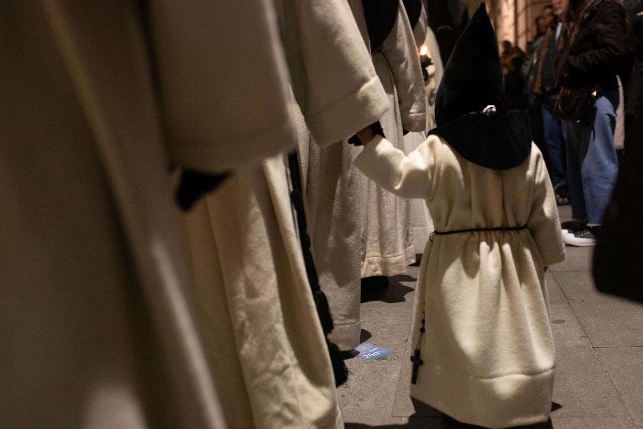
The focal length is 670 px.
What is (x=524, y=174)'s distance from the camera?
7.40 feet

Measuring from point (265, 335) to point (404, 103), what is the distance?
2.63 metres

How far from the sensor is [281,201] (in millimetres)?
1854

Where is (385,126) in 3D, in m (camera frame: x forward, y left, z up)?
(4.10, -0.39, 0.54)

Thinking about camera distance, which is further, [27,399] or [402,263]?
[402,263]

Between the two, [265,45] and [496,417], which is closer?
[265,45]

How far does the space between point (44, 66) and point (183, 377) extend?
0.46 m

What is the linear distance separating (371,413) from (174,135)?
1765 millimetres

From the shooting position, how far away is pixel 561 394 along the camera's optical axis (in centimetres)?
255

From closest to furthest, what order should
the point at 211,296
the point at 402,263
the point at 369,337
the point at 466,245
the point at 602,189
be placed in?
the point at 211,296 → the point at 466,245 → the point at 369,337 → the point at 402,263 → the point at 602,189

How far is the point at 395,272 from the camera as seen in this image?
4039mm

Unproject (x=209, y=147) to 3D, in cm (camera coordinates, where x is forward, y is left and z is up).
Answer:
(98, 16, 10)

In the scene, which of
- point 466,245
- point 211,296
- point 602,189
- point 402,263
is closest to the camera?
point 211,296

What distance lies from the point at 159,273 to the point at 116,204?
116 mm

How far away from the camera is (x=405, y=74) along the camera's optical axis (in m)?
4.04

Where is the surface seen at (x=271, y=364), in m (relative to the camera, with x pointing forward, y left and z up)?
(1.81, 0.14, -0.41)

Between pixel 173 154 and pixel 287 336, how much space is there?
0.97 meters

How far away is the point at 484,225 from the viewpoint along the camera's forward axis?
90.6 inches

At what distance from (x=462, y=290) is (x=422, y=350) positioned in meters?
0.28

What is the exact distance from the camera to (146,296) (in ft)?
3.05

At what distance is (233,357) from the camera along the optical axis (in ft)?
6.20

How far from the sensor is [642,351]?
9.60 feet

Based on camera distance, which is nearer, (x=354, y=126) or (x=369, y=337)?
(x=354, y=126)
